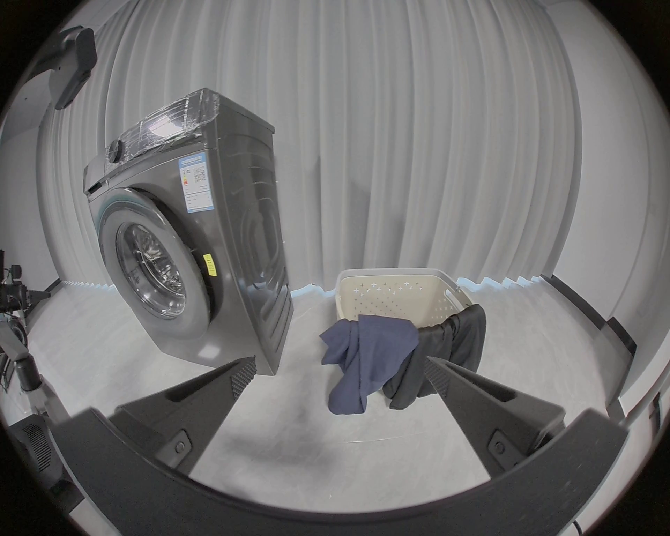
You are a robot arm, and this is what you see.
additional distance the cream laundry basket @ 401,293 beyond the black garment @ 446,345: 25 cm
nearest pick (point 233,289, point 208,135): point 208,135
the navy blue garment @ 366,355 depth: 37 cm
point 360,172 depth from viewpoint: 79 cm
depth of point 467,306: 45 cm
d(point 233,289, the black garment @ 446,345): 54 cm
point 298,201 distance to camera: 87 cm
